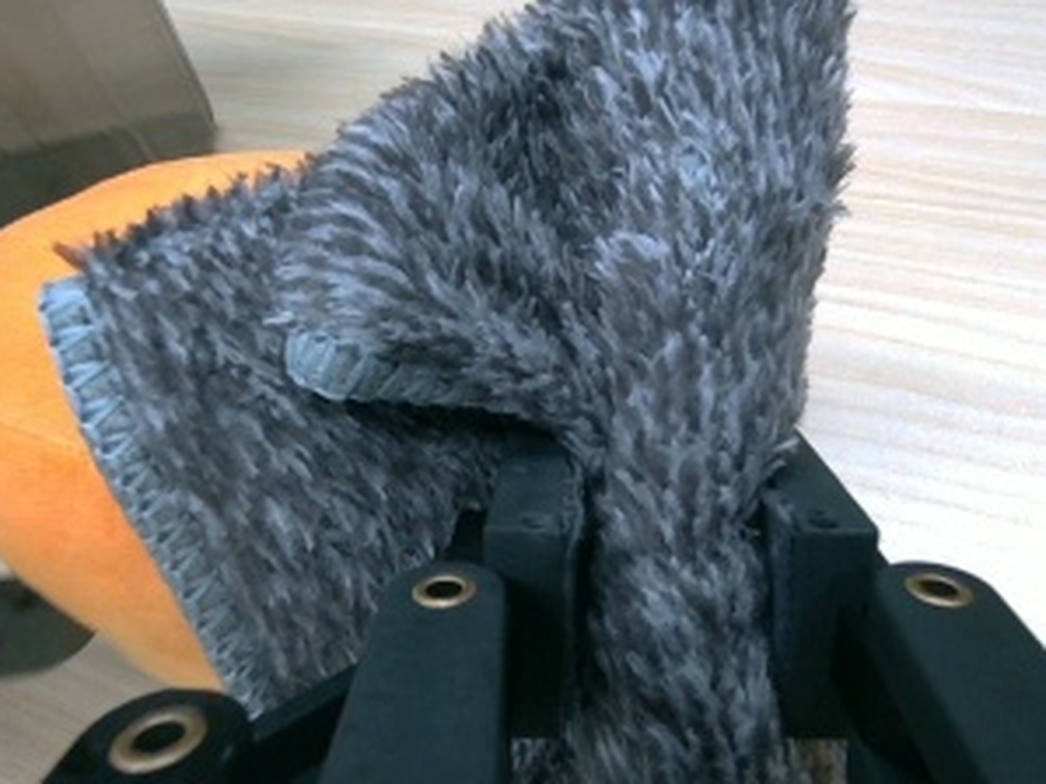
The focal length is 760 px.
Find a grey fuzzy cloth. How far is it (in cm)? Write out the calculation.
Location: (536, 257)
Endpoints: (82, 418), (795, 418)
Span in the image = 795 - 82 = 713 px
True span ~ 8.4 cm
Depth = focal length * true span / span in the image = 760 * 8.4 / 713 = 9.0 cm
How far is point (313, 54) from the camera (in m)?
0.375
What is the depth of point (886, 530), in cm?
19.2
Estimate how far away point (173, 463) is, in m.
0.090
